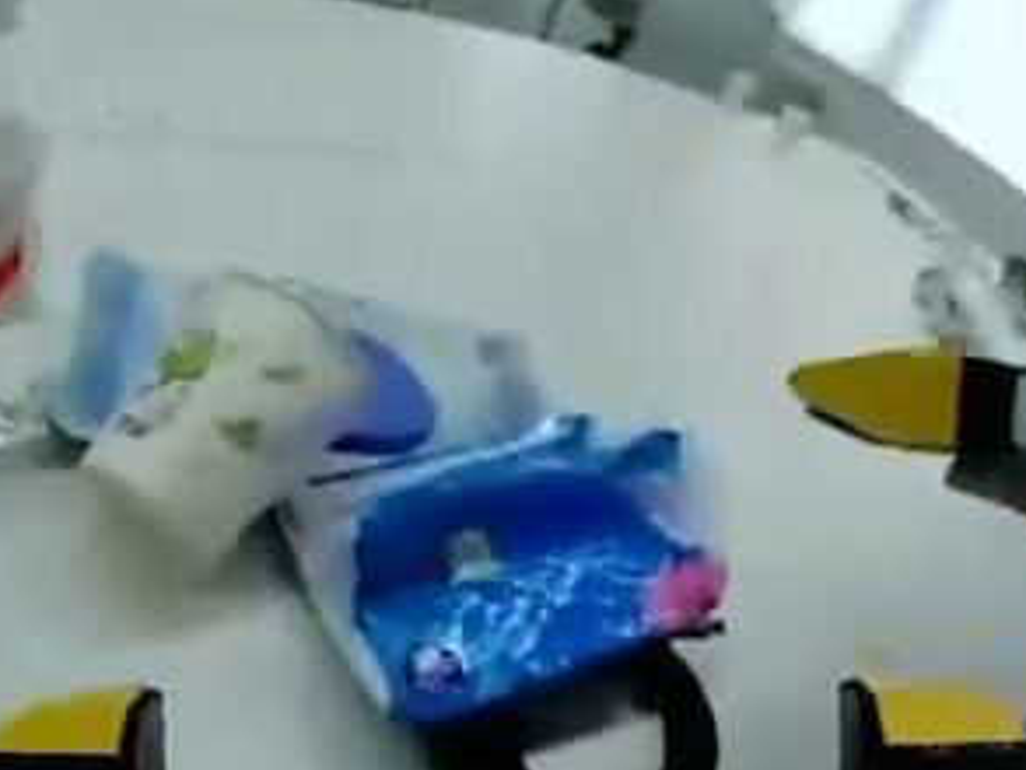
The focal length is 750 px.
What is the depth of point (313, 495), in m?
0.24
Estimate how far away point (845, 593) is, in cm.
34.2
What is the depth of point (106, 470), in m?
0.20
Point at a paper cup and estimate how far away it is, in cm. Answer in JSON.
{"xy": [260, 376], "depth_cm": 21.9}
